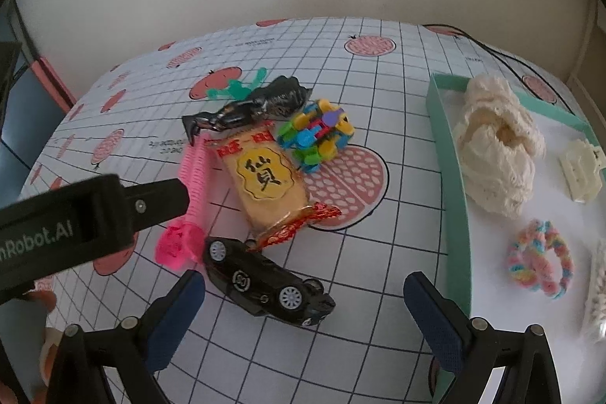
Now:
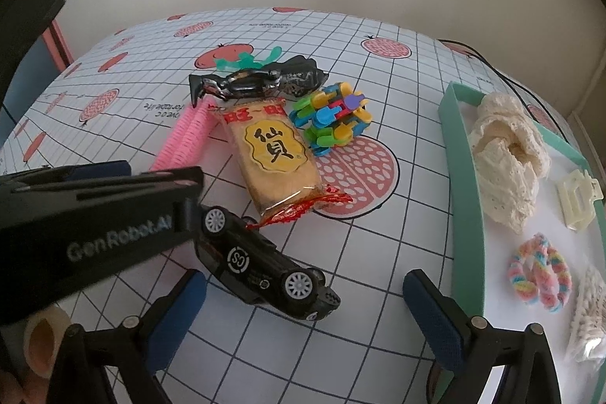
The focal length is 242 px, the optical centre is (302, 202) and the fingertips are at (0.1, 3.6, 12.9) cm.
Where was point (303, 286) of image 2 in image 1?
[294, 298]
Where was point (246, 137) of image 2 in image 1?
[238, 169]
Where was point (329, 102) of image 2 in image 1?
[310, 122]
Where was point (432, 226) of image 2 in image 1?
[424, 224]
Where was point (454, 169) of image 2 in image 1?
[443, 164]
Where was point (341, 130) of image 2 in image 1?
[325, 146]
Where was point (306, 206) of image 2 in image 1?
[297, 225]
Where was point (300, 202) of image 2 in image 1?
[292, 222]
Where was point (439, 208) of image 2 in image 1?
[431, 206]
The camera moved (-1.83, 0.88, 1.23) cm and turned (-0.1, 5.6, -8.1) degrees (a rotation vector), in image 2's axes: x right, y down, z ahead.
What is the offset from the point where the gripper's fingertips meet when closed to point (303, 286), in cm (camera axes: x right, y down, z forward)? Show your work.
Match in image 1: (294, 298)
Lens distortion: small
Without the rotation = (294, 298) rotated by (0.1, -5.6, 8.1) degrees = (257, 295)
Disparity in x = 257 - 303 = -46 px
Pixels from centre = 257 - 302 = -45 px
Depth = (focal length * move right - pixels from centre * move ahead) / disparity = (242 * (-1.83) - (-45) * 1.23) / (-46) = (-442.86 - (-55.35)) / (-46) = -387.51 / (-46) = 8.4 cm
Right of the camera: about 0.1 cm
Down from the camera: about 3.1 cm
From the fingertips = (right, down, depth) - fingertips = (0.1, 3.1, 8.4) - (0.1, 3.6, 12.9) = (0.0, -0.5, -4.5) cm
Is that point where the fingertips would close? maybe
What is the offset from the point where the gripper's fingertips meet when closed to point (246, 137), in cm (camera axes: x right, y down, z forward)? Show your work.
Match in image 1: (238, 169)
Lens distortion: small
Without the rotation = (238, 169) rotated by (0.1, -5.6, 8.1) degrees = (218, 157)
Disparity in x = 218 - 246 = -28 px
Pixels from centre = 218 - 302 = -84 px
Depth = (focal length * move right - pixels from centre * move ahead) / disparity = (242 * (-1.83) - (-84) * 1.23) / (-28) = (-442.86 - (-103.32)) / (-28) = -339.54 / (-28) = 12.1 cm
Right of the camera: about -2.9 cm
Down from the camera: about -3.4 cm
From the fingertips = (right, down, depth) - fingertips = (-2.9, -3.4, 12.1) - (0.1, 3.6, 12.9) = (-3.0, -7.0, -0.8) cm
Is that point where the fingertips would close? no
